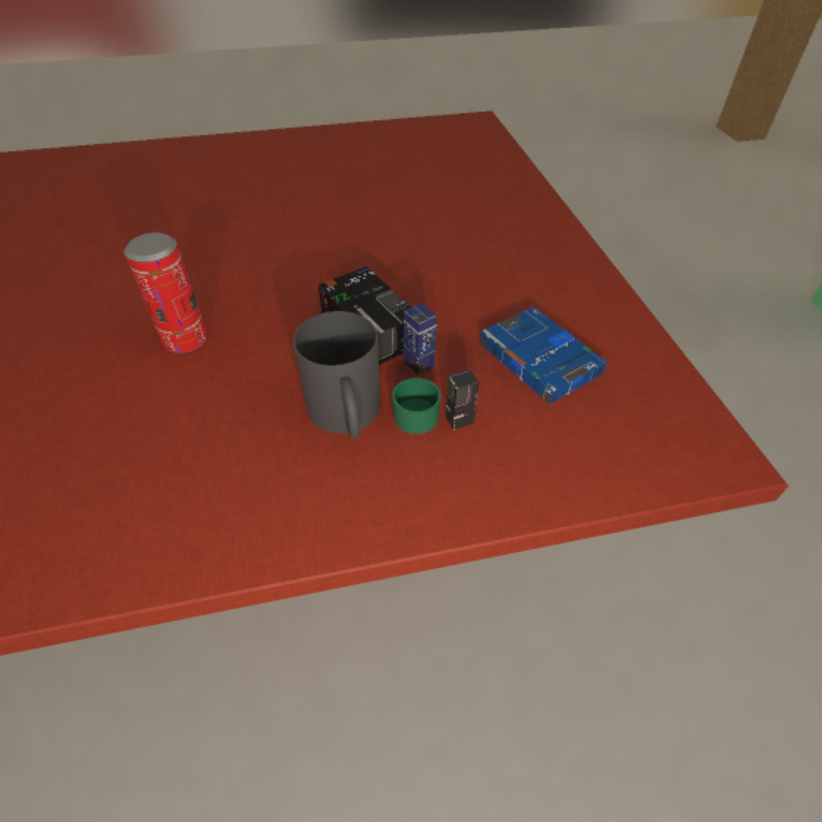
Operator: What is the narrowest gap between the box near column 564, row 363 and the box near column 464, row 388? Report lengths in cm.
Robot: 8.2
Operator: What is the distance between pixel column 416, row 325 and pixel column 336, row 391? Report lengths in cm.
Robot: 12.0
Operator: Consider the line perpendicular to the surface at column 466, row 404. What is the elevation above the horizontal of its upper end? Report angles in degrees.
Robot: 0
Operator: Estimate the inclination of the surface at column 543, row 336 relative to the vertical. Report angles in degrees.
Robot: 90
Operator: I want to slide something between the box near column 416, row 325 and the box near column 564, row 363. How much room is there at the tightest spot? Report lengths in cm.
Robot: 7.0
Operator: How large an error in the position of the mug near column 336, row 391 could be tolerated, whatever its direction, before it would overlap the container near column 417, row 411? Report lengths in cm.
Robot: 1.5
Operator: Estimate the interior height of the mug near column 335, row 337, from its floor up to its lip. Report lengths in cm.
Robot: 9.3
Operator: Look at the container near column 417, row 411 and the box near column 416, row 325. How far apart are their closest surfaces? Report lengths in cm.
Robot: 3.7
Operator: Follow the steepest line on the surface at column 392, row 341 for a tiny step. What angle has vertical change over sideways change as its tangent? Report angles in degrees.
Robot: 90
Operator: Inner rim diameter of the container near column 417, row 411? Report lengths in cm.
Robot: 4.5
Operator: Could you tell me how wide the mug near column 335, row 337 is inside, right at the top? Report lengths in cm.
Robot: 7.9
